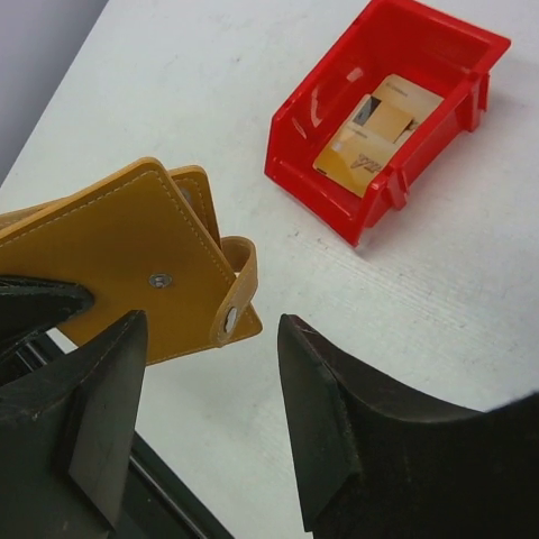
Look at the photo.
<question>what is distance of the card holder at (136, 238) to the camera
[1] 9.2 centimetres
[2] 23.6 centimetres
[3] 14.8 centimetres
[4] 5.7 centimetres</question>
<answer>3</answer>
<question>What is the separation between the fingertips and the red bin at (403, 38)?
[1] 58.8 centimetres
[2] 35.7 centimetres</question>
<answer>2</answer>
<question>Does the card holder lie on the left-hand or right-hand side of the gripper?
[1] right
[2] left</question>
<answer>2</answer>
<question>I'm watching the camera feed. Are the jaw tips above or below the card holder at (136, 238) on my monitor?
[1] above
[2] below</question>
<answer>2</answer>
